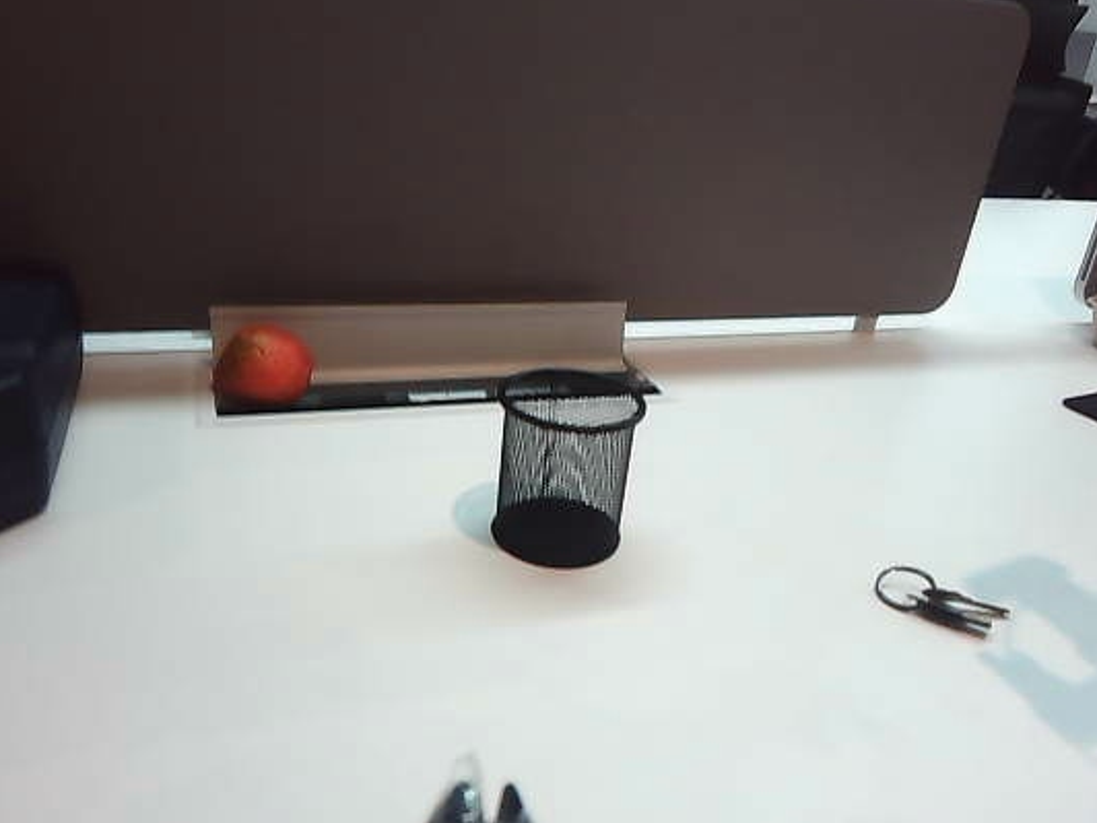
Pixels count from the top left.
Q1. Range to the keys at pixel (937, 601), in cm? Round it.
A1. 57

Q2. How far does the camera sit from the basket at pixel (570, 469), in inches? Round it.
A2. 22

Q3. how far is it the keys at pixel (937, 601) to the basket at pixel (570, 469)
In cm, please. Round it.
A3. 24

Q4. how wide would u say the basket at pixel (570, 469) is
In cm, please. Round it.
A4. 8

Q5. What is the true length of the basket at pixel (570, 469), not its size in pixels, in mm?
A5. 124

